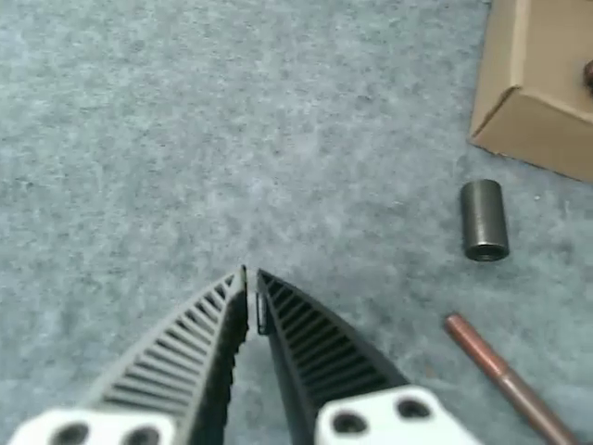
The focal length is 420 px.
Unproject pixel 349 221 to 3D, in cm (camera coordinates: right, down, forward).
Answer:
(2.5, -0.2, 19.4)

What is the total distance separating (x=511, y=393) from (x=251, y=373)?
100 mm

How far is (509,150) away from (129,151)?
0.18 metres

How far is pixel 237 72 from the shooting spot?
0.744ft

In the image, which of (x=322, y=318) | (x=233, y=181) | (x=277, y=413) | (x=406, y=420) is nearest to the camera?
(x=406, y=420)

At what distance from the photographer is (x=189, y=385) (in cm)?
8.4

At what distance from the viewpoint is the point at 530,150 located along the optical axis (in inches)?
7.88

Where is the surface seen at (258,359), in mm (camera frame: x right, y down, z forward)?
(-15, 53, 165)

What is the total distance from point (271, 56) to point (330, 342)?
184 mm

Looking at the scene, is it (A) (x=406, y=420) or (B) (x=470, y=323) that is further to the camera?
(B) (x=470, y=323)

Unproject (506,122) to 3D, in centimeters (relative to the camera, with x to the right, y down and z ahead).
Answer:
(9.6, -4.6, 19.1)

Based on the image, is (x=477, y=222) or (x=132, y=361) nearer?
(x=132, y=361)

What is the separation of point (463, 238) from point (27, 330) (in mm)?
189

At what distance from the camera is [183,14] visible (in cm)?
24.2

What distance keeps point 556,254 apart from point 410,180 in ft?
0.24

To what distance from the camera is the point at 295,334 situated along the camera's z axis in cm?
10.2

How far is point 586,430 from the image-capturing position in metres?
0.16

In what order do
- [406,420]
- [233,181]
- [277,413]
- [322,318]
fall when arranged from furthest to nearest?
[233,181] > [277,413] > [322,318] > [406,420]

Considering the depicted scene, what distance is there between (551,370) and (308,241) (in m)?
0.11

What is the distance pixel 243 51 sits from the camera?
23.3 centimetres

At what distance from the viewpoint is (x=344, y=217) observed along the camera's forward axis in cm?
19.5

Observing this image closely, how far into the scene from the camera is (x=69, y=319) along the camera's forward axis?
0.546 feet
